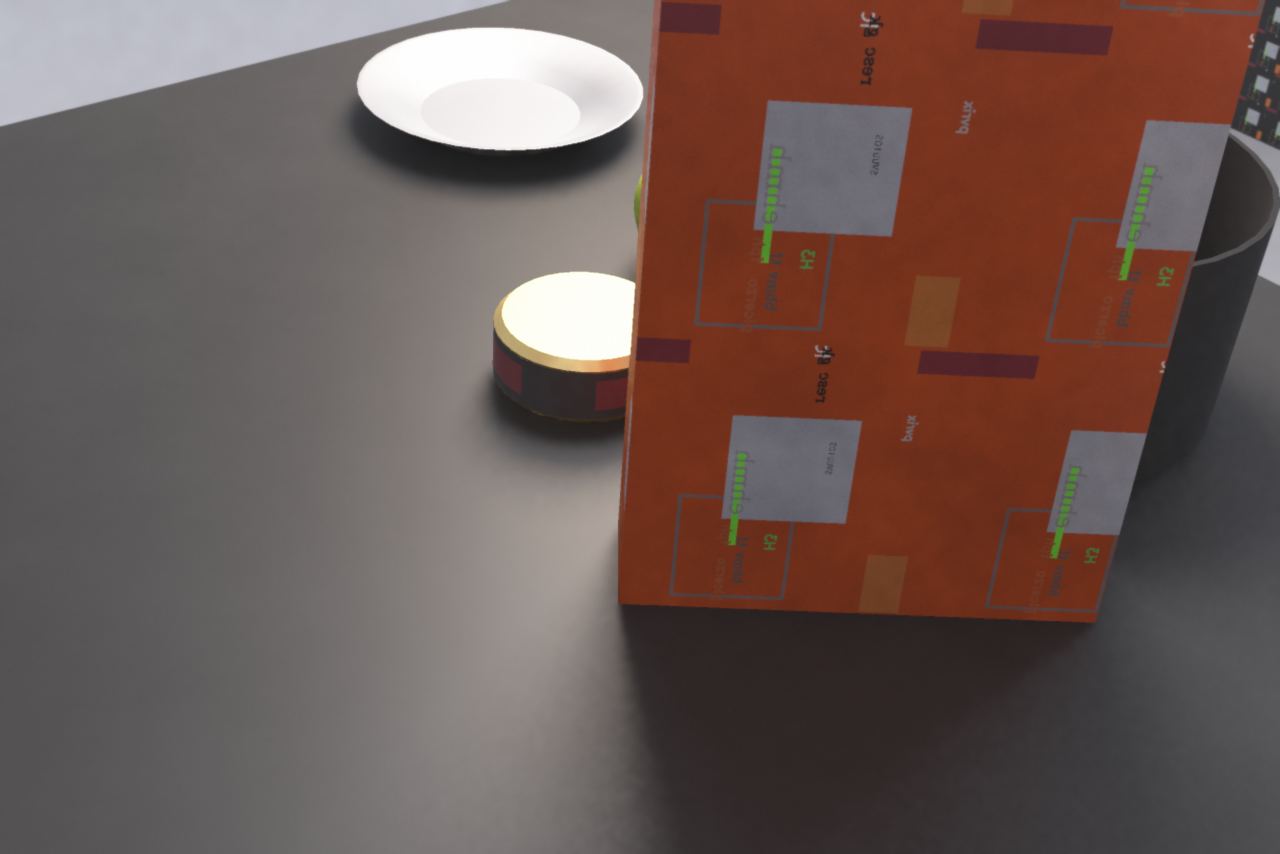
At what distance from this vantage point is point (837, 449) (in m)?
0.691

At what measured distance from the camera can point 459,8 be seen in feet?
10.830

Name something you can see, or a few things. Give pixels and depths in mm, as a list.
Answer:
- plate (499, 90): 1113 mm

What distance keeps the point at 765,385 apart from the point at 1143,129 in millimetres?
161

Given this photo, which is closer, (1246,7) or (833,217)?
(1246,7)

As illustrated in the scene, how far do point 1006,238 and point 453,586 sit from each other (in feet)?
0.861

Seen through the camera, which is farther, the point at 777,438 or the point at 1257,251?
the point at 1257,251

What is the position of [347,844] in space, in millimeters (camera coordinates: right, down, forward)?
(-100, 143, 624)

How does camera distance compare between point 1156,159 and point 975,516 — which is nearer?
point 1156,159

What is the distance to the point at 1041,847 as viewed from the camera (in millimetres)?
642

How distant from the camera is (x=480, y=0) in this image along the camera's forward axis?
10.949 feet

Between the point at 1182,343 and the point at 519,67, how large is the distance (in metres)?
0.502

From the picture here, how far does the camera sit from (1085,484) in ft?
2.302

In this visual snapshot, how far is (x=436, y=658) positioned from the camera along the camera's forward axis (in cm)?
70.3

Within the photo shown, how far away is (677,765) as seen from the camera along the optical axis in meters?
0.664

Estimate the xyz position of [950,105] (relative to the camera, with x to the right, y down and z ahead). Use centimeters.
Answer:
(10.4, -10.8, 60.9)

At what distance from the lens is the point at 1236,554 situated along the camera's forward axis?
78.7cm

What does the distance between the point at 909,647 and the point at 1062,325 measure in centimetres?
14.8
